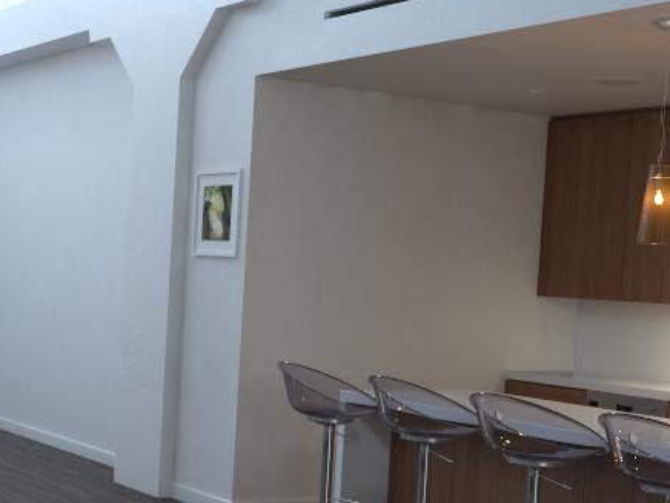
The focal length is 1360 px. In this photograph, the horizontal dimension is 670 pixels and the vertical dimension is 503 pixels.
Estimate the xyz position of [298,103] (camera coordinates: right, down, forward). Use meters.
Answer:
(-0.21, -0.84, 7.88)

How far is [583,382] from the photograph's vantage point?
27.2 ft

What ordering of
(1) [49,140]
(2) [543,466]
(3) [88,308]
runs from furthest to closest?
(1) [49,140] > (3) [88,308] > (2) [543,466]

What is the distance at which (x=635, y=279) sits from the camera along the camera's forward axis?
8.33 meters

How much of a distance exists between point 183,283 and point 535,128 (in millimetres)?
2499

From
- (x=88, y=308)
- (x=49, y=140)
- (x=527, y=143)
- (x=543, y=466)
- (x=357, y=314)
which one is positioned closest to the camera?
(x=543, y=466)

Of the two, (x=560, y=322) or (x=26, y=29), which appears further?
(x=26, y=29)

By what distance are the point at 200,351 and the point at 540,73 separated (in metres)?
2.51

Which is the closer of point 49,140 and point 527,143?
point 527,143

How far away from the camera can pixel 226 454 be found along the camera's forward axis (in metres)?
7.73

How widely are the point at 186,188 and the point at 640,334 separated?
9.81 ft

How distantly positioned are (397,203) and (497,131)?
0.91 metres

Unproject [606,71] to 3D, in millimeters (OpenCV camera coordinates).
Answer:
(1352, -897, 7082)

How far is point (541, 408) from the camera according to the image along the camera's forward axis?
4.78 metres

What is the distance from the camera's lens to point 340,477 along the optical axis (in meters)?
6.46

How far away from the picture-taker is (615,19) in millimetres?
5730

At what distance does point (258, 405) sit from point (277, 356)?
0.30 meters

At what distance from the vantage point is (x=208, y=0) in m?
7.98

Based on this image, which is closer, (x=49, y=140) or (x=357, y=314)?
(x=357, y=314)

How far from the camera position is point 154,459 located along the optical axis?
27.0ft

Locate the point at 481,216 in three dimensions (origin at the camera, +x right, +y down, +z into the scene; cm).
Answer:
(91, -22, 870)

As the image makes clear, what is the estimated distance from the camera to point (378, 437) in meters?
6.58

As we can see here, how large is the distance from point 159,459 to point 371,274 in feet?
5.57
